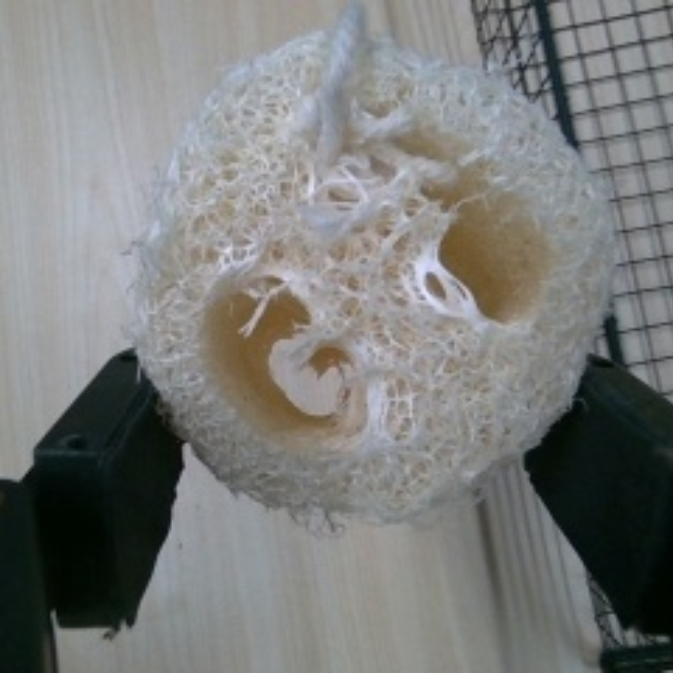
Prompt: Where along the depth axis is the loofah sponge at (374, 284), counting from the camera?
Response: It's 7.3 cm away.

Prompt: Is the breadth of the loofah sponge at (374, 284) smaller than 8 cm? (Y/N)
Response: Y.

